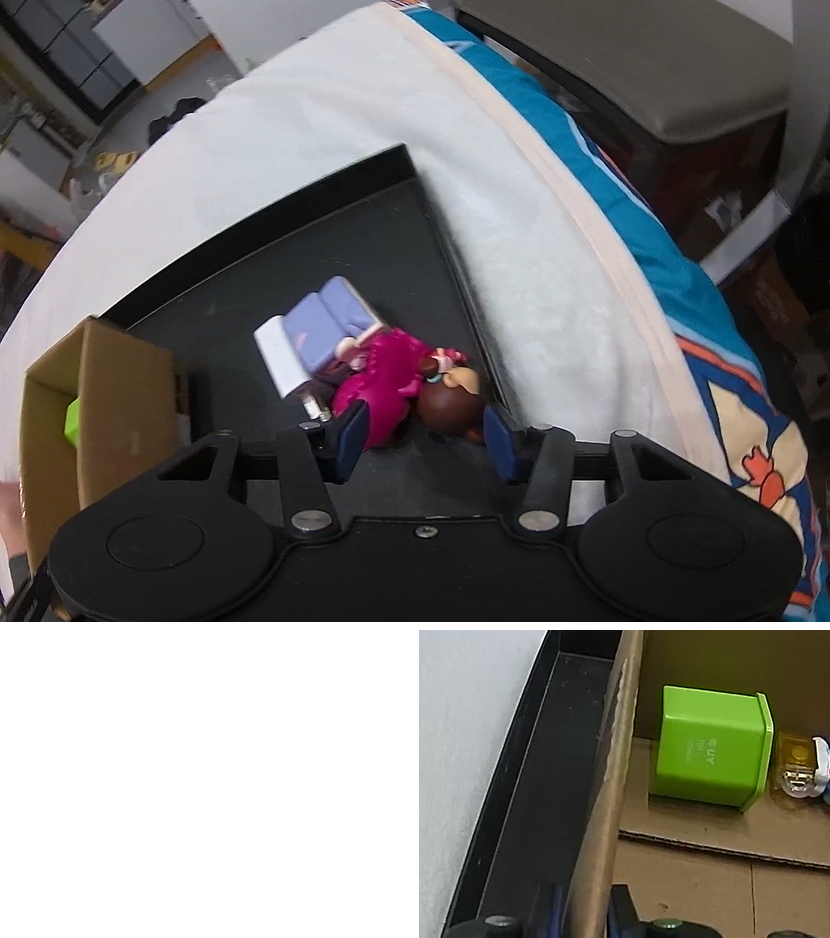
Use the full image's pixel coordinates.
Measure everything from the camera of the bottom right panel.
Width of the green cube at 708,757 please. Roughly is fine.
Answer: 0.05 metres
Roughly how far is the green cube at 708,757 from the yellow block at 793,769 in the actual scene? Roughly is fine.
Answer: 0.06 metres
